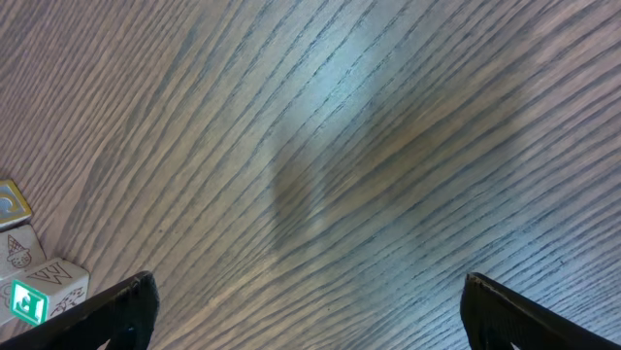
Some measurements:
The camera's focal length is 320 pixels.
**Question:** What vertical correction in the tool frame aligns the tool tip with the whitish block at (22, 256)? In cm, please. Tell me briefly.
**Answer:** Move the gripper 7.7 centimeters down.

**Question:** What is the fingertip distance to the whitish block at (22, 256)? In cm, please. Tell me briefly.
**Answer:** 24.5 centimeters from the fingertips.

